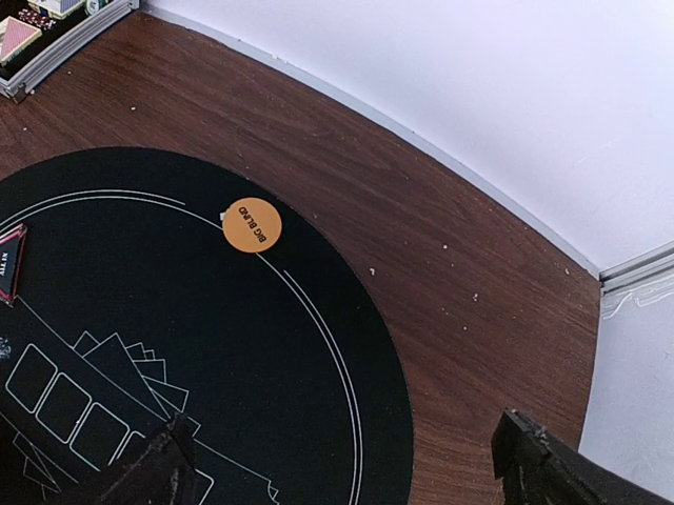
**Question:** I'd like to know the width of the orange disc.
**Answer:** I'd put it at 0.049 m.

